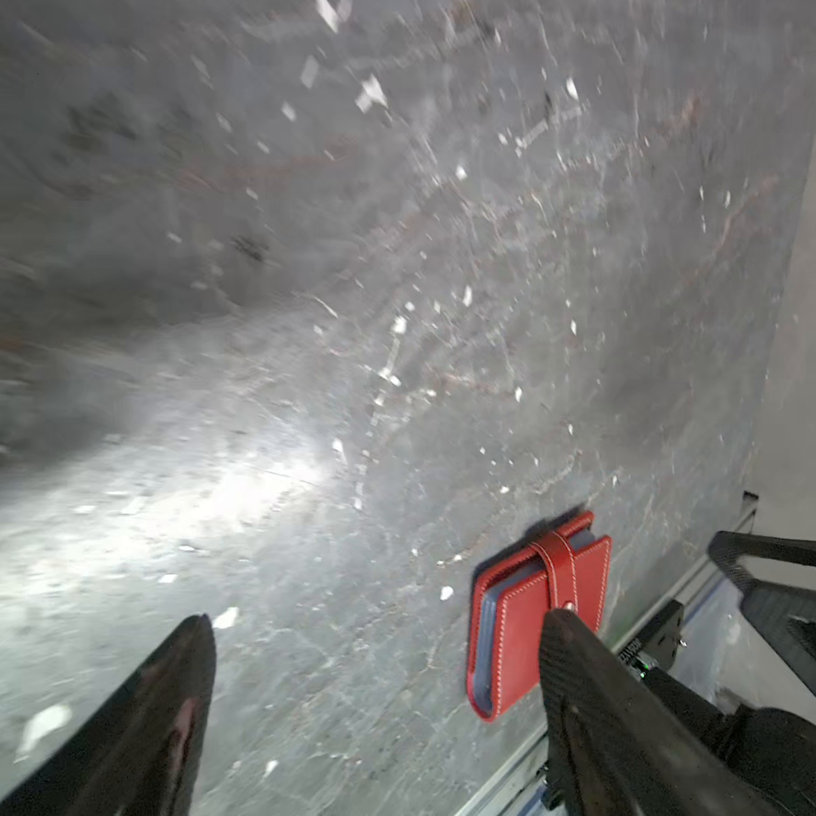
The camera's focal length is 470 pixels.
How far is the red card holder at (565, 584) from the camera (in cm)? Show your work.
Physical size ≈ 11.7 cm
Edges: (467, 665), (610, 539)
Size in the image = √((610 - 467)² + (665 - 539)²) = 191 px
Distance from the camera = focal length · physical size / size in the image = 470 · 11.7 / 191 = 28.8 cm
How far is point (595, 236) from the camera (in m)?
0.247
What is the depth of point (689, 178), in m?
0.298
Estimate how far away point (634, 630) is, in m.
0.406
